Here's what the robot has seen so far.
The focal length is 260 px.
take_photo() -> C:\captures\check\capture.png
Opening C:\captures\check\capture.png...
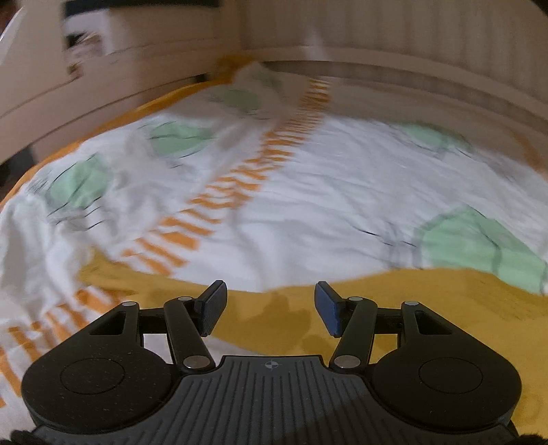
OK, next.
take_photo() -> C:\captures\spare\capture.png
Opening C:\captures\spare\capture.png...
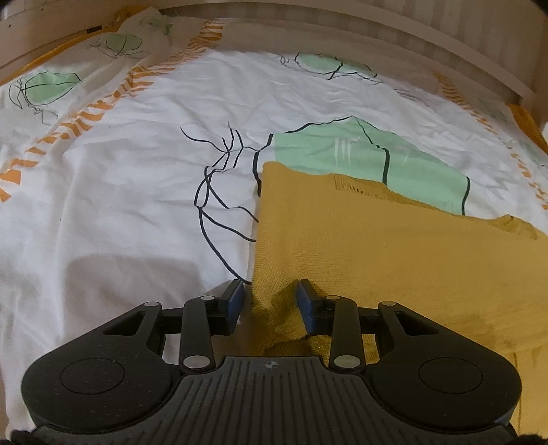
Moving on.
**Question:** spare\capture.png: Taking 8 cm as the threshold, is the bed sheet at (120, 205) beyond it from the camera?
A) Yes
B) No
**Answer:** A) Yes

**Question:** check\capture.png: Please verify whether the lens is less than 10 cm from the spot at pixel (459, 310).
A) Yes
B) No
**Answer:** B) No

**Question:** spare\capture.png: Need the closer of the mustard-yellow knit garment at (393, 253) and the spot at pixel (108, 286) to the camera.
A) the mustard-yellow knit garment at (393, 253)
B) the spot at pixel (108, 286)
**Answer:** B) the spot at pixel (108, 286)

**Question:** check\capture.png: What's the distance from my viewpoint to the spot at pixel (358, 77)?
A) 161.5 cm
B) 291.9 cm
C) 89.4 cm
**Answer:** C) 89.4 cm

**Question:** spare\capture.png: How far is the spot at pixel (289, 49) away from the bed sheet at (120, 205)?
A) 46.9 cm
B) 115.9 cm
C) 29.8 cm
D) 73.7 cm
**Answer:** D) 73.7 cm

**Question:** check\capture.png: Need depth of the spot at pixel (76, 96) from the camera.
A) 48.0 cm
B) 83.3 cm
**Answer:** A) 48.0 cm

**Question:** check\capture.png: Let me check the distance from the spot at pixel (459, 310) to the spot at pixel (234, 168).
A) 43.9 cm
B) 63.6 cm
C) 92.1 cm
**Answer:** A) 43.9 cm

